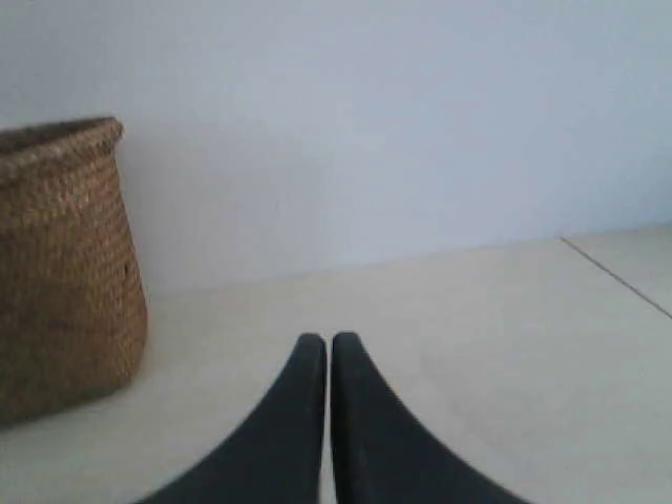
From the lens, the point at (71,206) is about 44.5 centimeters away.
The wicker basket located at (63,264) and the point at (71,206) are 5.1 centimeters apart.
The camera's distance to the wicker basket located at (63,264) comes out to 45.1 centimeters.
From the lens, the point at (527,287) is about 60.0 centimeters away.
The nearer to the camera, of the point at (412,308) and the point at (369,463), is the point at (369,463).
